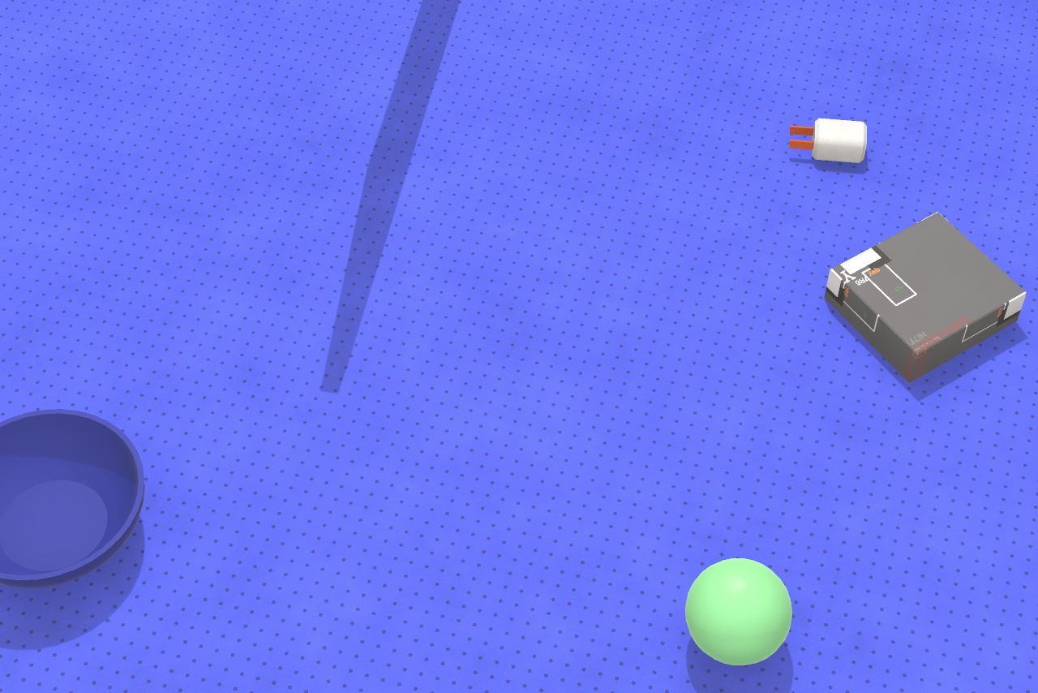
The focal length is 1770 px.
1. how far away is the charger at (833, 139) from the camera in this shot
around 111.5 cm
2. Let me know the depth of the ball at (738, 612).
around 86.9 cm
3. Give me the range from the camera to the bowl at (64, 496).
around 96.6 cm
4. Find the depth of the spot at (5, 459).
around 96.5 cm
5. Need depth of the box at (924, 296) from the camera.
around 102.4 cm
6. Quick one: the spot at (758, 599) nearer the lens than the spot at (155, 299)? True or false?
true
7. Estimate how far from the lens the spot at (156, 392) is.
around 101.5 cm
